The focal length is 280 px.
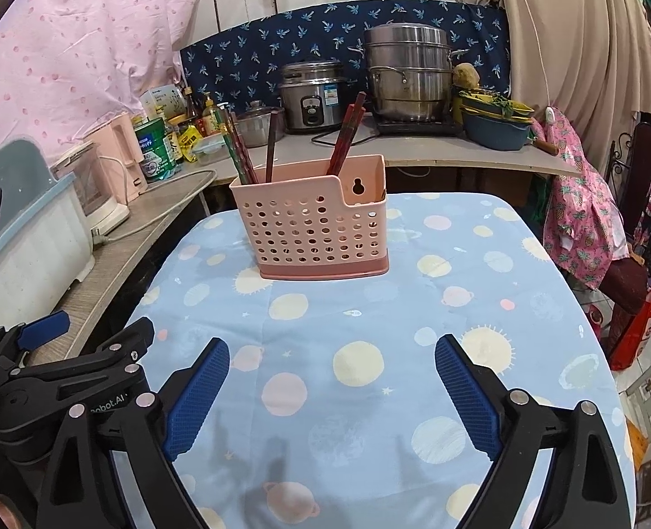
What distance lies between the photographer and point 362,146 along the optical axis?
2.373ft

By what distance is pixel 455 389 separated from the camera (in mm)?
81

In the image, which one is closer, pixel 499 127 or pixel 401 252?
pixel 401 252

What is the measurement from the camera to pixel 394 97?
71.3cm

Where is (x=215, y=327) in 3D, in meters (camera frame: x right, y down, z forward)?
(-0.145, 0.082, 0.340)

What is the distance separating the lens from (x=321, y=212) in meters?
0.321

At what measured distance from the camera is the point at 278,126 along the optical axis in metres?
0.861

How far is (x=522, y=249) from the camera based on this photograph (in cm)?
36.0

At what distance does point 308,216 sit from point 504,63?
1.112 m

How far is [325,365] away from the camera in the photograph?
27.9cm

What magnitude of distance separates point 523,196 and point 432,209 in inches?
21.10

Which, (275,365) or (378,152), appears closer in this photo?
(275,365)

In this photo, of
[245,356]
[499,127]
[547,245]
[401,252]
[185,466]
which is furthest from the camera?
[547,245]

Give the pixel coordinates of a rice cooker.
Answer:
(314, 96)

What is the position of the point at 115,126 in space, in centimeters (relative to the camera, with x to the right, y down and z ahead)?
(-55.6, -36.2, 50.9)

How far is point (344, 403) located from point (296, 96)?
89.6cm

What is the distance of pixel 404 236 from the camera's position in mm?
428

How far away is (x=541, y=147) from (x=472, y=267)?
2.416ft
